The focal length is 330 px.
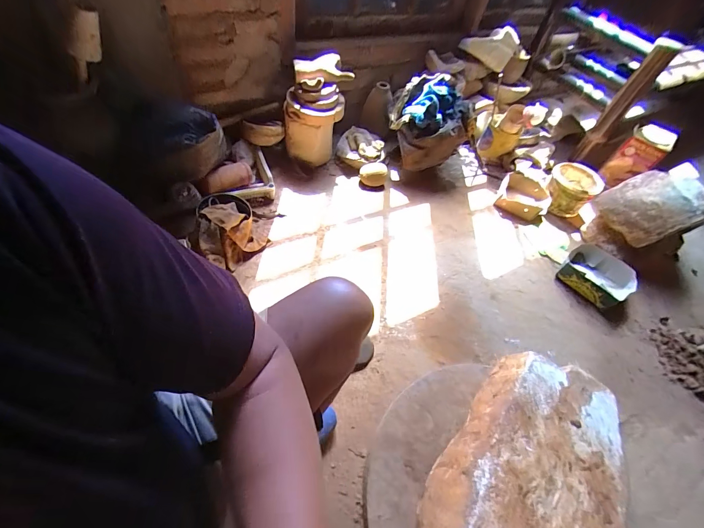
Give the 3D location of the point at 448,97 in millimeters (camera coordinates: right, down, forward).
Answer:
(342, -592, 1155)

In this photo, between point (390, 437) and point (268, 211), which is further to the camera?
point (268, 211)

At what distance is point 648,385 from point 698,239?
2.465ft

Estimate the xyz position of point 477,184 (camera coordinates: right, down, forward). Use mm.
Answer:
(522, -330, 1359)

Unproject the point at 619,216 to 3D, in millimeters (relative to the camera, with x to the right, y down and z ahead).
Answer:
(894, -158, 1088)

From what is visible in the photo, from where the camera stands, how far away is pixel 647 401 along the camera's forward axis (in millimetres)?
886

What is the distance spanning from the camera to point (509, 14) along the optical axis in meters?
1.311

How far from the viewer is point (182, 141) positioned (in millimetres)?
877

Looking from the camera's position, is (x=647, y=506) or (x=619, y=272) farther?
(x=619, y=272)

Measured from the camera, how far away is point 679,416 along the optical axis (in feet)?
2.849

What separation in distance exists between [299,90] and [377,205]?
454 mm

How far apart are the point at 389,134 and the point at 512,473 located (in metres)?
1.171

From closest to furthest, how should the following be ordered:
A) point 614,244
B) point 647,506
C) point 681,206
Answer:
point 647,506
point 681,206
point 614,244

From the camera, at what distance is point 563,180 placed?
4.340 feet

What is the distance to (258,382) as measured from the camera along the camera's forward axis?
0.290 meters

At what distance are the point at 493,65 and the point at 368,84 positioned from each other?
54.7 centimetres

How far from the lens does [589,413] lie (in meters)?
0.457

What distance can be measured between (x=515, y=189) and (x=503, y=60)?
535 millimetres

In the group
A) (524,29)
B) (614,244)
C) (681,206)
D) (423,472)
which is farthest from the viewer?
(524,29)

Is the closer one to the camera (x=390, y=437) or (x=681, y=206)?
(x=390, y=437)

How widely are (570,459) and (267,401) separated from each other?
1.294 ft

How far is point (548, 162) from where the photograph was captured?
4.535 feet

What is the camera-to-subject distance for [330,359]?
16.79 inches
